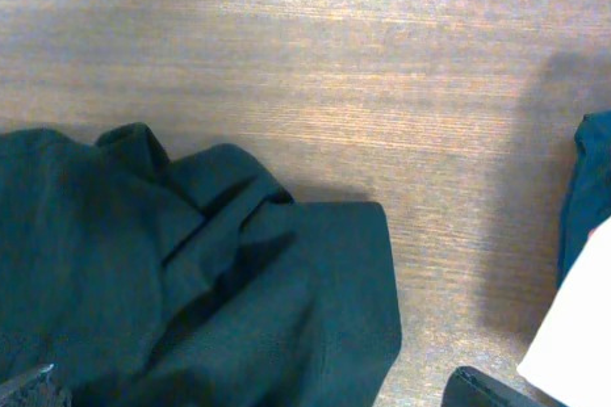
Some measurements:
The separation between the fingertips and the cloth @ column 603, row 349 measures 21.3 centimetres.
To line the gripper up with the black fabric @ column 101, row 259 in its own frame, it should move 11.2 centimetres to the left and 7.6 centimetres down.
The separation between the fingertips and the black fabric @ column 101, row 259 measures 24.2 centimetres.
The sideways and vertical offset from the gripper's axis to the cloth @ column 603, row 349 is 17.5 centimetres to the right and 7.1 centimetres down.
